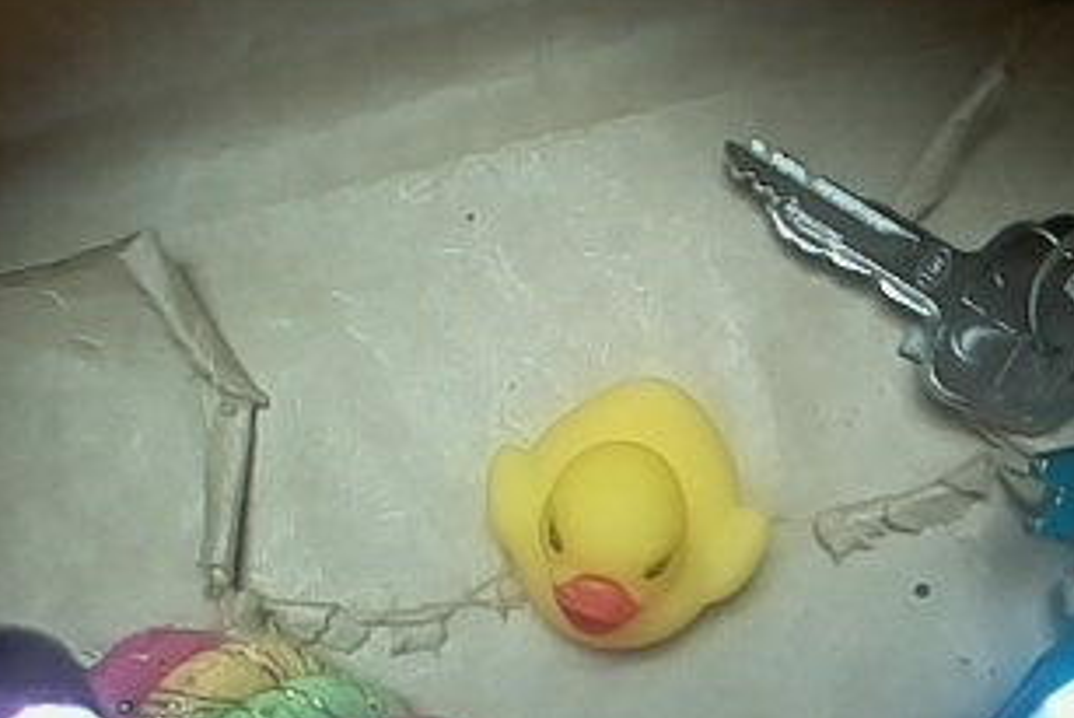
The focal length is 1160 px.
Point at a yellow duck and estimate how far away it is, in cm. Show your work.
Pixel: (627, 530)
Opposite edges: (566, 416), (687, 625)
Size in pixels = √((687 - 566)² + (625 - 416)²) = 241 px
Real size ≈ 3.0 cm
Depth = focal length · real size / size in pixels = 1160 · 3.0 / 241 = 14.4 cm
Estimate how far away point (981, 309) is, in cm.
15.8
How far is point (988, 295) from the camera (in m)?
0.16
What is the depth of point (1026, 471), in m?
0.15
